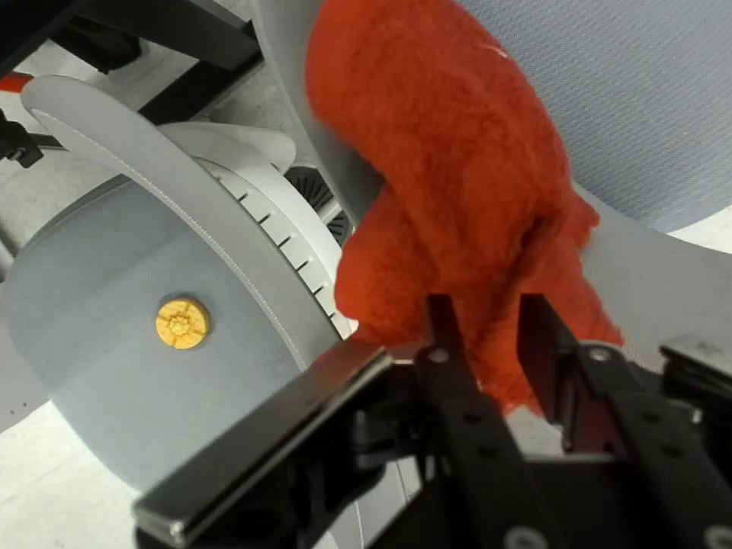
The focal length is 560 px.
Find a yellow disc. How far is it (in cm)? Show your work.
Position in the image: (184, 315)
Endpoints: (155, 323), (208, 323)
Size in the image = 208 - 155 = 53 px
Real size ≈ 7.4 cm
Depth = focal length × real size / size in the image = 560 × 7.4 / 53 = 78.2 cm
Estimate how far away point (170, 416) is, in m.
0.833
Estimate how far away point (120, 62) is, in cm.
108.8
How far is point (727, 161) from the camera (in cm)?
61.5
